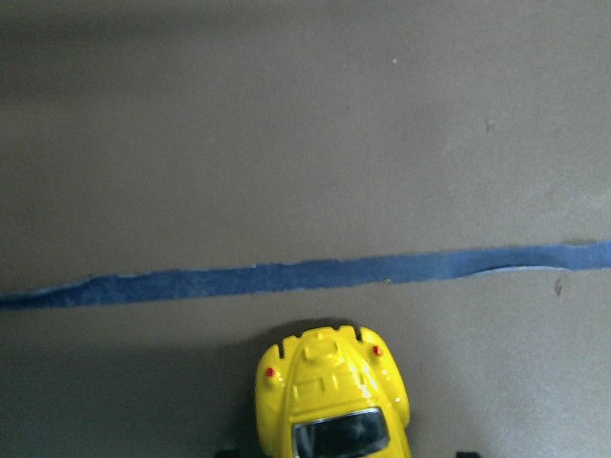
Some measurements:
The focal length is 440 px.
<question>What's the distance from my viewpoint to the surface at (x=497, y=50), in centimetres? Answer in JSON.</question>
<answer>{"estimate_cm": 13.9}</answer>
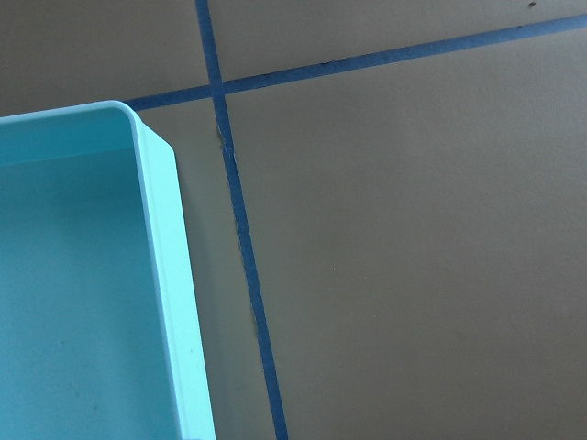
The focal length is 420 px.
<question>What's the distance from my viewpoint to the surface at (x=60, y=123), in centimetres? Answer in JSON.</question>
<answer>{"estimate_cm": 25.6}</answer>
